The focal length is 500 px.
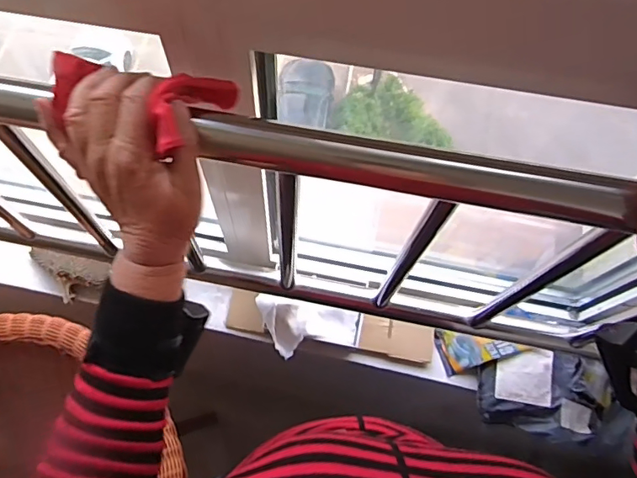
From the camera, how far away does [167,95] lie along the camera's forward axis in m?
0.339

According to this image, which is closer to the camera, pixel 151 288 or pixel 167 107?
pixel 167 107

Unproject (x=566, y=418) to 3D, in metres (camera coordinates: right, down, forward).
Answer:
(0.359, 0.262, 0.764)

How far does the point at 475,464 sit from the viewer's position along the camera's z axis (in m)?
0.365

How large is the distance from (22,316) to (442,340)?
69.8 centimetres

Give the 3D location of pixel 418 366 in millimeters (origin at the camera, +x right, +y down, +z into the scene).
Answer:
(161, 208, 836)

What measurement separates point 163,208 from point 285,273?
31.0 centimetres

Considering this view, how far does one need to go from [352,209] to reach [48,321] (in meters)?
0.549

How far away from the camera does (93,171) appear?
14.07 inches

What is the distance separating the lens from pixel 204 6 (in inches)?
14.02

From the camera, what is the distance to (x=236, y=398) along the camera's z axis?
1520mm

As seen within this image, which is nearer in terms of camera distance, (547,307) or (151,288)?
(151,288)

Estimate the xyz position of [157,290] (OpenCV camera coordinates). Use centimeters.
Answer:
(-12.3, 4.0, 37.7)

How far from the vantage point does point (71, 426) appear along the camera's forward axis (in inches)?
15.34

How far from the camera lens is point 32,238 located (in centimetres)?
71.9

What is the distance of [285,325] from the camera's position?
77.0 cm

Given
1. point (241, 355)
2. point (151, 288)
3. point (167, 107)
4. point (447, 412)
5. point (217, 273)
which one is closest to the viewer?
point (167, 107)

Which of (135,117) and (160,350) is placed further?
(160,350)

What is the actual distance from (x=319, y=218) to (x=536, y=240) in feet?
1.198

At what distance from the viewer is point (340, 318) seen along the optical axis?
32.27 inches

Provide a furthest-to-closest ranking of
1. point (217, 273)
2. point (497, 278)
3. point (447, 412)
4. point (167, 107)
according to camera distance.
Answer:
point (447, 412) > point (497, 278) > point (217, 273) > point (167, 107)

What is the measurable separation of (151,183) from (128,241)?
57mm

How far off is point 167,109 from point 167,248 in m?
0.101
